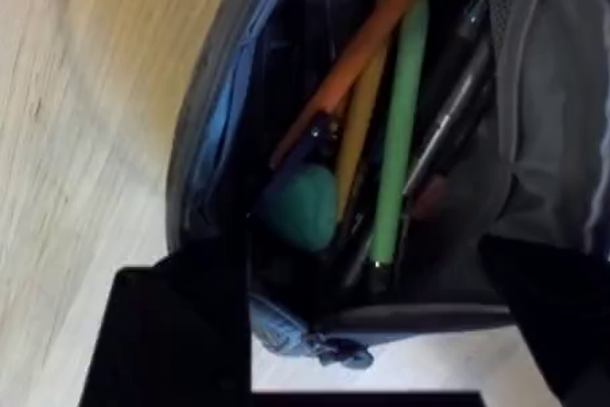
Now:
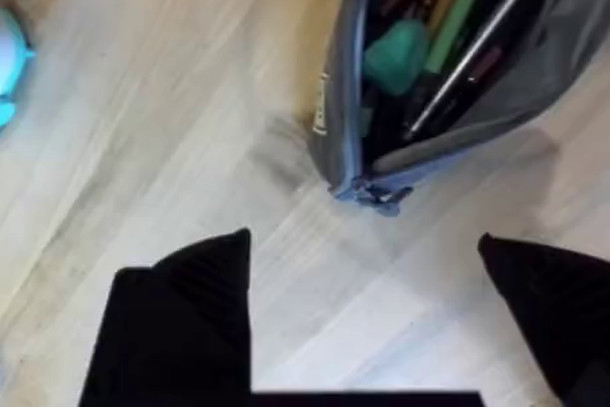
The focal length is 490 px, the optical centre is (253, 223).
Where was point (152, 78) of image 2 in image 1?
[12, 244]
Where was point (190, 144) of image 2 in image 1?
[82, 307]
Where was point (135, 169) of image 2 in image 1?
[23, 341]
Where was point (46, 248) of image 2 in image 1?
out of view
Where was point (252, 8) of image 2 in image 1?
[112, 150]
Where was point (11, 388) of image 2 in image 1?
out of view
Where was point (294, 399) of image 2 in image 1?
on the gripper
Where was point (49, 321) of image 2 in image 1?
out of view
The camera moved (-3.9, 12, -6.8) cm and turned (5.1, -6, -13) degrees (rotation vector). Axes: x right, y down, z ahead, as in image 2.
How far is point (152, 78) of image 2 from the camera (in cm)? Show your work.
Same point in image 1: (12, 244)
Lens distortion: small
Corrected for the turn = (12, 244) rotated by (-5.1, 6, 13) degrees = (68, 239)
Shift in y = 239 − 78 = 161 px
Pixels from centre = 239 − 223 = 16 px
Depth = (focal length × move down − pixels from centre × move ahead) / shift = (490 × 12 − 16 × (-6.8)) / 161 = (5880 − (-108.8)) / 161 = 5988.8 / 161 = 37.2 cm
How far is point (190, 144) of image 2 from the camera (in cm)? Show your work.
Same point in image 1: (82, 307)
Lens distortion: small
Corrected for the turn = (82, 307) rotated by (-5.1, 6, 13) degrees = (116, 314)
Shift in y = 314 − 144 = 170 px
Pixels from centre = 314 − 223 = 91 px
Depth = (focal length × move down − pixels from centre × move ahead) / shift = (490 × 12 − 91 × (-6.8)) / 170 = (5880 − (-618.8)) / 170 = 6498.8 / 170 = 38.2 cm
